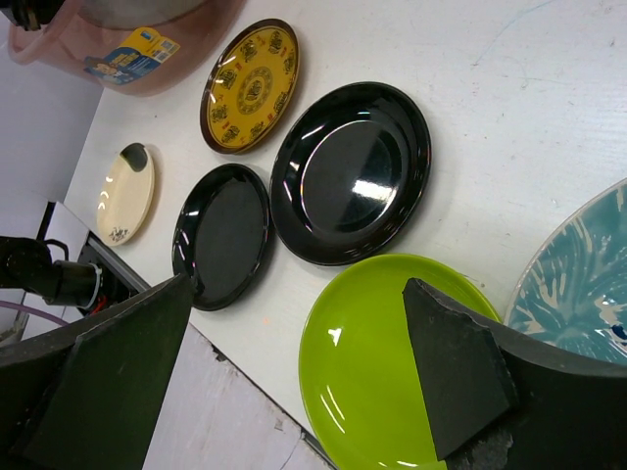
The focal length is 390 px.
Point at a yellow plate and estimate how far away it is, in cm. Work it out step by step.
Pixel: (251, 82)
Opposite edges: (215, 150), (284, 22)
Span in the image = sqrt((284 - 215)^2 + (150 - 22)^2) = 145 px
True span: about 15.1 cm
Distance = focal length * true span / span in the image = 390 * 15.1 / 145 = 40.6 cm
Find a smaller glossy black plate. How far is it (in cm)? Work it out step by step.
Pixel: (222, 225)
Opposite edges: (202, 308), (240, 164)
Span in the image = sqrt((240 - 202)^2 + (308 - 164)^2) = 149 px
True span: about 14.7 cm
Distance = focal length * true span / span in the image = 390 * 14.7 / 149 = 38.5 cm
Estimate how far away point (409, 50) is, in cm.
30.6
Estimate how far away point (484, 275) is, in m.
0.238
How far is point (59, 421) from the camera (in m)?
0.072
